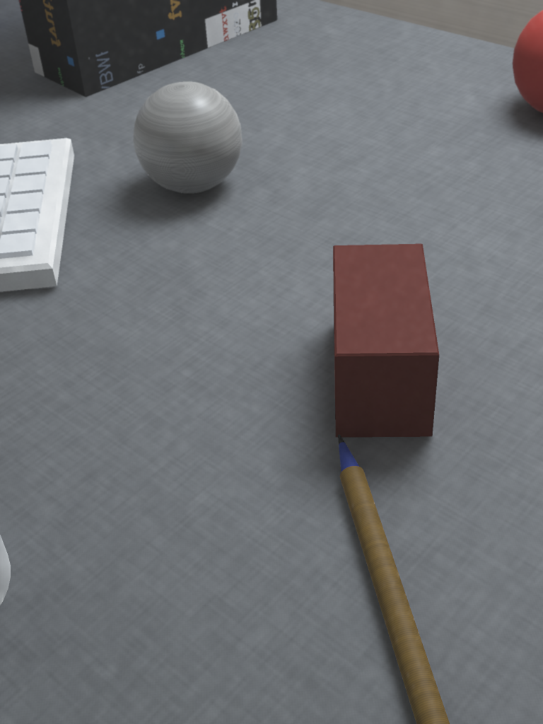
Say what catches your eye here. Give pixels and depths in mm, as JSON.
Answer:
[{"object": "ball", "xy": [187, 137], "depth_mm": 457}]

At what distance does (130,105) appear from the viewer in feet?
1.92

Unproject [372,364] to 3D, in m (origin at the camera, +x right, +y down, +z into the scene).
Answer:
(0.036, 0.001, 0.326)

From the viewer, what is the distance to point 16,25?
0.70 m

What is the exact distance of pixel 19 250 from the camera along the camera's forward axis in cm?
43.1

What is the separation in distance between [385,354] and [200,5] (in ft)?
1.30

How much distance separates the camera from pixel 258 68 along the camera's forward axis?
0.62 metres

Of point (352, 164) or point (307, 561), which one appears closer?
point (307, 561)

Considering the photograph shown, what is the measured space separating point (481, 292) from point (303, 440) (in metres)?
0.12

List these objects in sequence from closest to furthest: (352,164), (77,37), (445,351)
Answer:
(445,351) → (352,164) → (77,37)

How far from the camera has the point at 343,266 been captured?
365 mm

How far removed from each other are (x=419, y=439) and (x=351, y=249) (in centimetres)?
8.2

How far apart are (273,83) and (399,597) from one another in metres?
0.41

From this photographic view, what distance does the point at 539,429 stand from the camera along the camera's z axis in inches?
13.75

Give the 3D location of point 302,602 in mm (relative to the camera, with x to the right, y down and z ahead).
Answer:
(10, 77, 296)

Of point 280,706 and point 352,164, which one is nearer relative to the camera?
point 280,706

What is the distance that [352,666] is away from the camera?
0.912ft

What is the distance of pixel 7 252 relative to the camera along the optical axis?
43.1 centimetres
